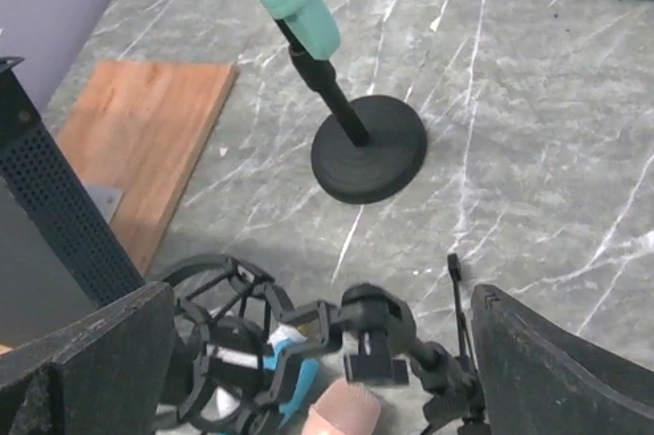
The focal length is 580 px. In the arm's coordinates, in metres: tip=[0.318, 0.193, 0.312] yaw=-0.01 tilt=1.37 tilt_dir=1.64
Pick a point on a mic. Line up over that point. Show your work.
Mic: pixel (341, 422)
Going straight down, the gripper lands at: (453, 401)
Offset right in the image ≈ -0.099 m
Offset up in the image ≈ 0.010 m (as if seen from straight overhead; perspective puts the point's pixel below the landing spot)
Image right, in the arm's axes = (cos(yaw), sin(yaw)) = (cos(-0.01), sin(-0.01)) = (1.000, -0.010)
Image up, in the arm's axes = (-sin(yaw), cos(yaw)) = (0.010, 1.000)
Move = offset right * image right + offset up * image up = -0.099 * (1.000, -0.010) + 0.010 * (0.010, 1.000) = (-0.099, 0.011) m
New position = tip + move = (0.318, 0.193) + (-0.099, 0.011) = (0.219, 0.204) m
Length of the move = sqrt((-0.099)^2 + 0.011^2) = 0.100 m
Lined up already (within 0.02 m)? 0.100 >= 0.02, so no
